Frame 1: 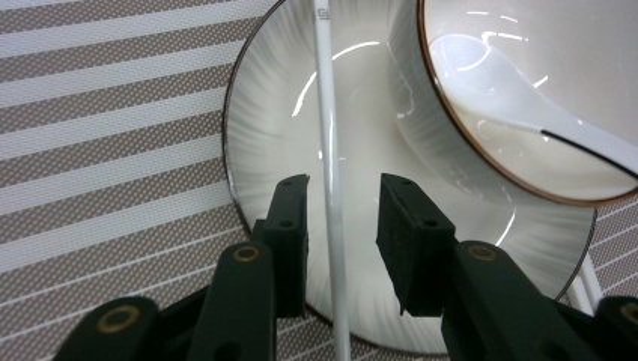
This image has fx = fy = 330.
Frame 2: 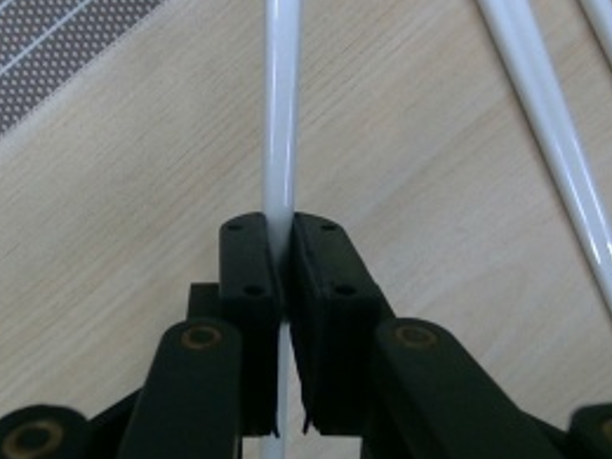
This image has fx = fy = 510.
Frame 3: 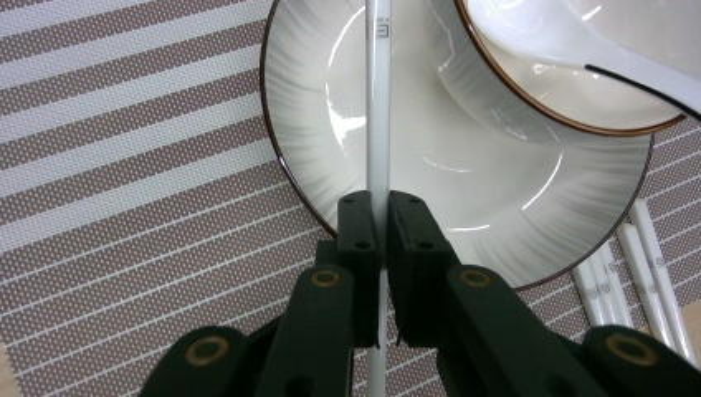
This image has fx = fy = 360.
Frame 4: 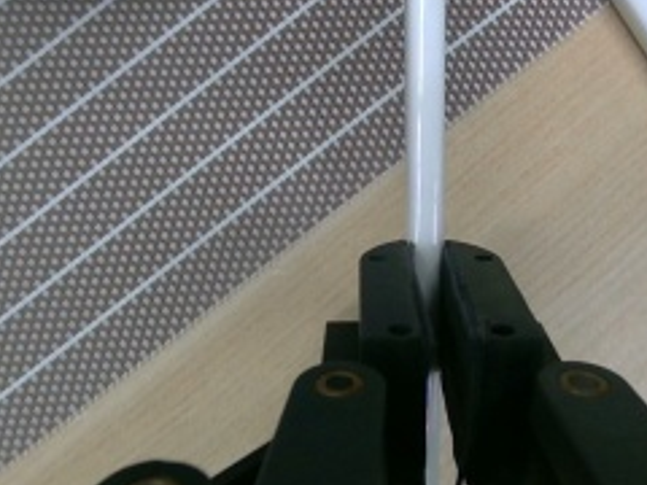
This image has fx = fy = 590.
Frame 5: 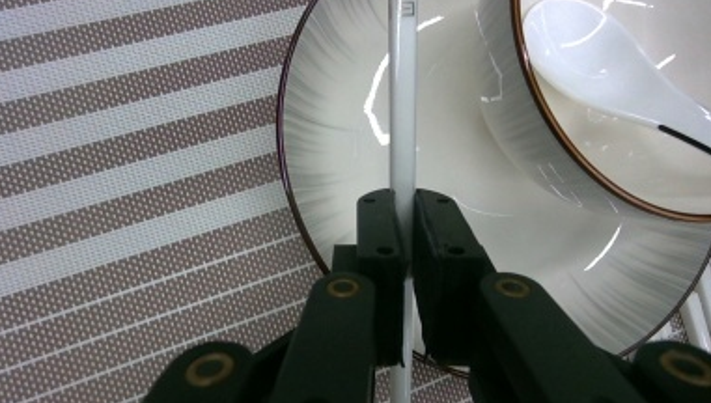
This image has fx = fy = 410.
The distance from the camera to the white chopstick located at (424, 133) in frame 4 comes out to 0.09 meters.
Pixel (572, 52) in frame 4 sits 0.13 meters from the camera.
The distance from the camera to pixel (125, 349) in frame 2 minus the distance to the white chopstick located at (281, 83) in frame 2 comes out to 0.06 meters.
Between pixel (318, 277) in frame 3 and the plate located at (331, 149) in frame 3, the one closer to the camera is pixel (318, 277) in frame 3.
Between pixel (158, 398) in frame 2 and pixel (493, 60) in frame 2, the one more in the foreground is pixel (158, 398) in frame 2.
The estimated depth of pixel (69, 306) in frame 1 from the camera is 0.13 meters.
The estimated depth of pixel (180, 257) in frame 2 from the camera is 0.15 meters.
